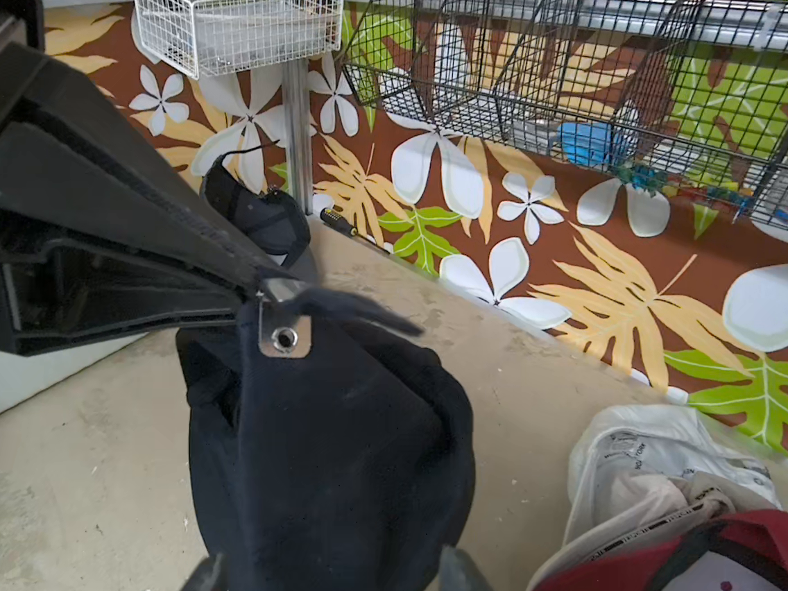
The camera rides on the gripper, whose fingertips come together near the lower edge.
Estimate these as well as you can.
left or right from the jaws to the silver buckle at (286, 336) ... Left
Cam-frame gripper up/down to face the silver buckle at (286, 336) ... Up
